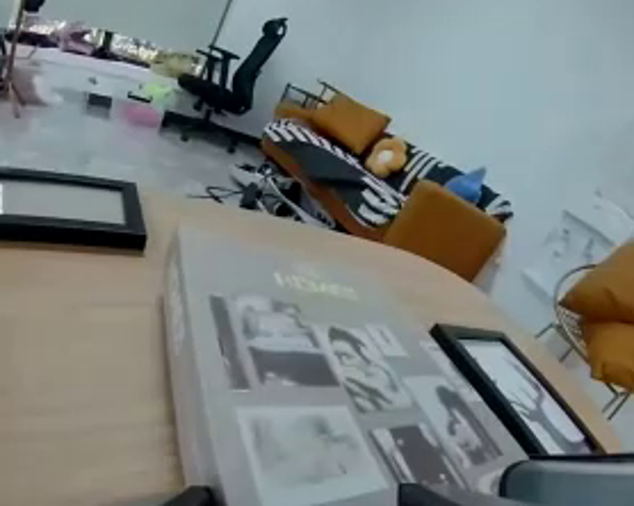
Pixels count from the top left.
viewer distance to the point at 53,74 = 2.3 meters
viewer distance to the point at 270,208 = 1.7 meters
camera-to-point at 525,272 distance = 1.3 meters
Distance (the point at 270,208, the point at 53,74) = 2.3 meters
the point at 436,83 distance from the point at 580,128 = 1.0 meters
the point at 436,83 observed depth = 2.2 meters
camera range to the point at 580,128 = 1.4 meters
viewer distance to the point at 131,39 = 2.7 meters
